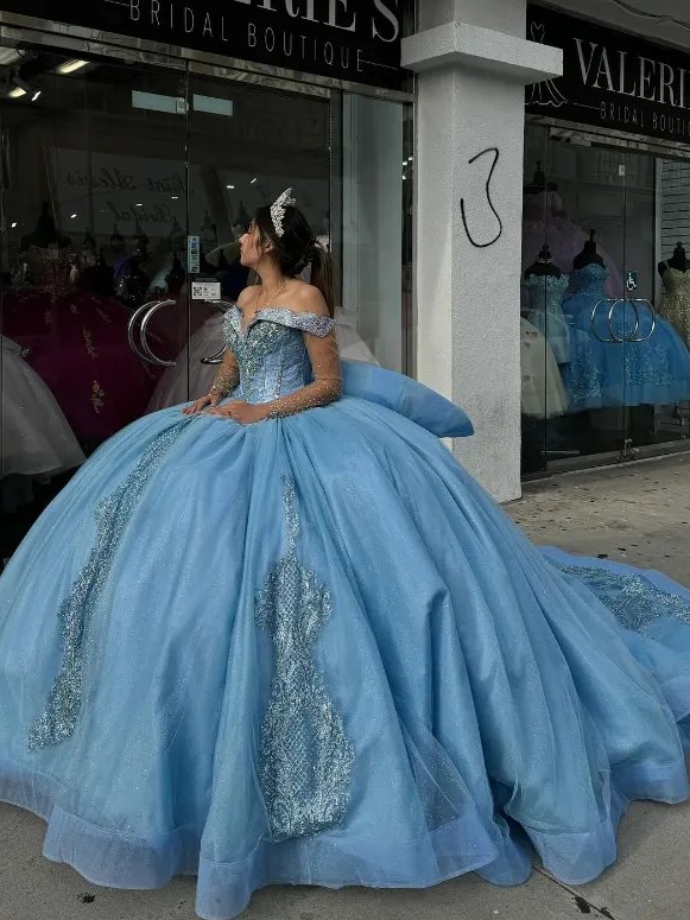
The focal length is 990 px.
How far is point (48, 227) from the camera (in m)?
4.83
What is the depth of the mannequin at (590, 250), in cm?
758.2
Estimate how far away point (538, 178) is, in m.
6.95
